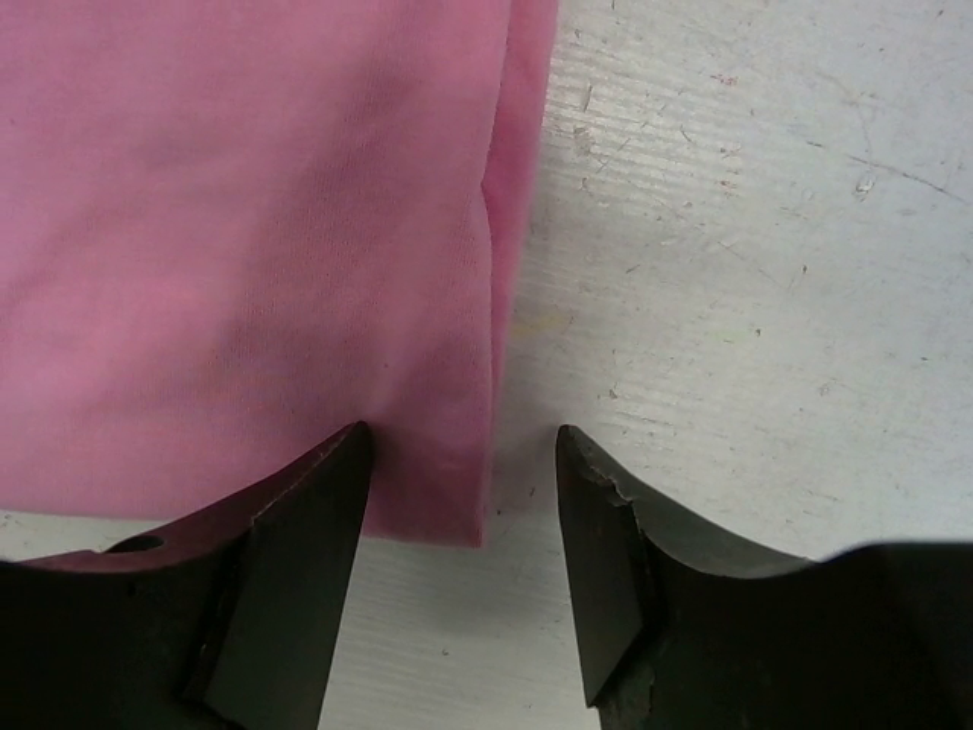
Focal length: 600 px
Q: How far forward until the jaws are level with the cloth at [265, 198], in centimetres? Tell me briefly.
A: Along the tool axis, the cloth at [265, 198] sits beyond the tool tip by 3.2cm.
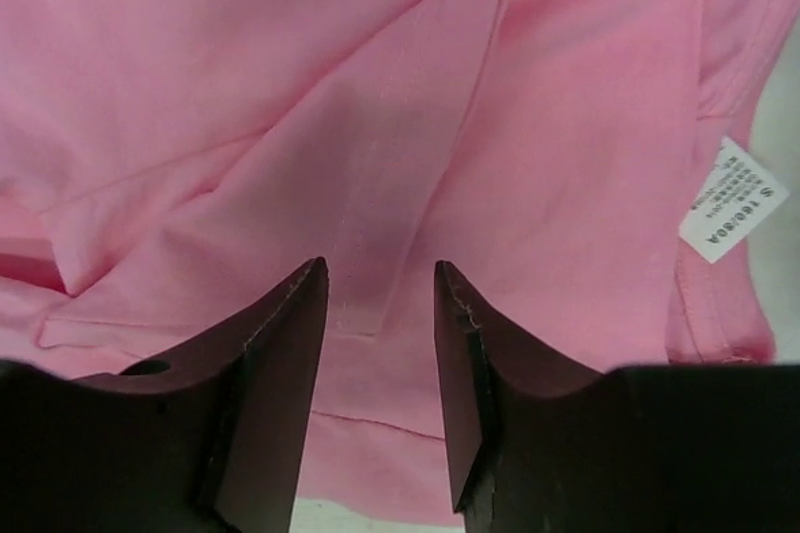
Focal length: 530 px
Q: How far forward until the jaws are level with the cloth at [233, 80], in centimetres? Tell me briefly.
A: Along the tool axis, the cloth at [233, 80] sits beyond the tool tip by 4.0cm.
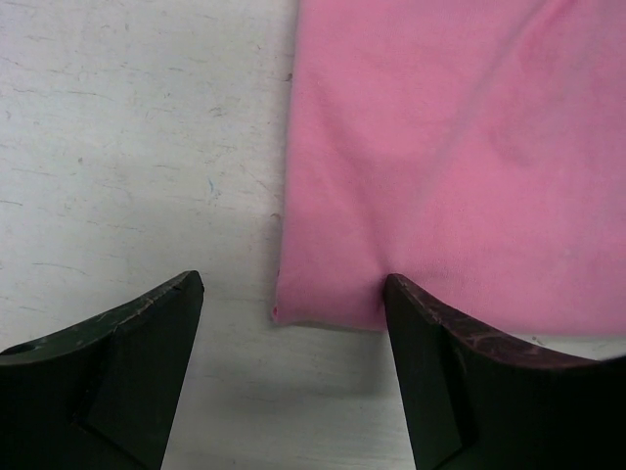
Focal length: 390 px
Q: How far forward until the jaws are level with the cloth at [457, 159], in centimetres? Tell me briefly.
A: Along the tool axis, the cloth at [457, 159] sits beyond the tool tip by 3.8cm.
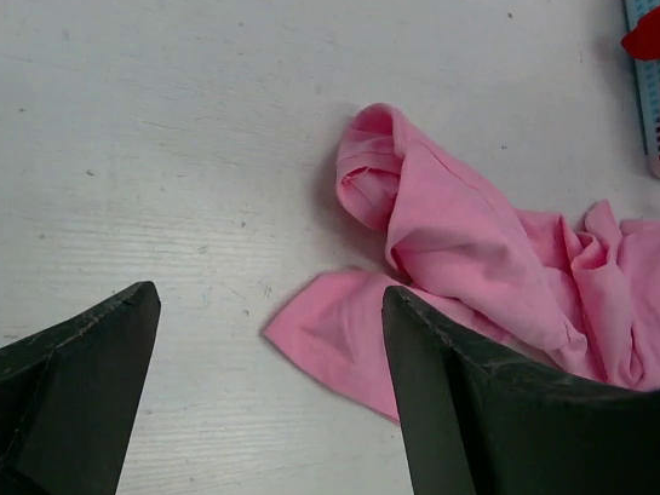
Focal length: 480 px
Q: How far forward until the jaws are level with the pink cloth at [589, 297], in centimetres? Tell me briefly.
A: Along the tool axis, the pink cloth at [589, 297] sits beyond the tool tip by 13.9cm.
